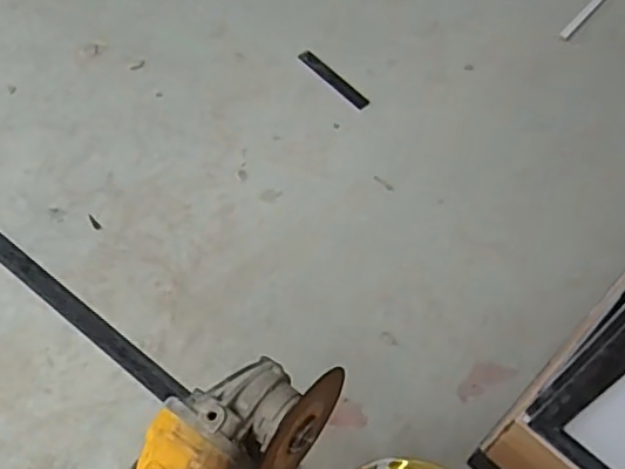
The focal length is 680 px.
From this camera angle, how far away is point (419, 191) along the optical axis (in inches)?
36.62

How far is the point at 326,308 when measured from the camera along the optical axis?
0.838 m

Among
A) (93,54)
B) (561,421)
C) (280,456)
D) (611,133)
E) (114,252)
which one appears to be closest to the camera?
(280,456)

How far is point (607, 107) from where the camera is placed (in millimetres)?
977

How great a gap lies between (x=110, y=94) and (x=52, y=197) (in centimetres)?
19.6

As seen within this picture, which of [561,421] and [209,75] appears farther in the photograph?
[209,75]

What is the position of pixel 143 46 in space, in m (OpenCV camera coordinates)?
(-0.267, -0.297, 1.068)

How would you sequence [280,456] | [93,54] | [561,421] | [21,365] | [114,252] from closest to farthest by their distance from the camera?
[280,456]
[561,421]
[21,365]
[114,252]
[93,54]

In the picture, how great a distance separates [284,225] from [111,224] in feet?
0.741

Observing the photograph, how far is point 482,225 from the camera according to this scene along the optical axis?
898mm

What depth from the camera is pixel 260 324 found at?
0.820 m

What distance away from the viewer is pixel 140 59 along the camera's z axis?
41.39 inches

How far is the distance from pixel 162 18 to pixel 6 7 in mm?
246

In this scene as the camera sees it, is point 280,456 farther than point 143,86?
No

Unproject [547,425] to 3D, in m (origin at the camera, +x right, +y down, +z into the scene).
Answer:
(0.182, 0.148, 0.534)

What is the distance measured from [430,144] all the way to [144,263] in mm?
427

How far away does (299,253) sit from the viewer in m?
0.879

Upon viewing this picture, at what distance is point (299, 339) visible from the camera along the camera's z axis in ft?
2.660

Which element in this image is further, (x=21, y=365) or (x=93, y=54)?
(x=93, y=54)

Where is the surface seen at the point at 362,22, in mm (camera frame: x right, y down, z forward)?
(81, -342, 1104)

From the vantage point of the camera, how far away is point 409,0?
114.1cm

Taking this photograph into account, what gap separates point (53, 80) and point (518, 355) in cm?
75.7

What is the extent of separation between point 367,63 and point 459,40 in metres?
0.160
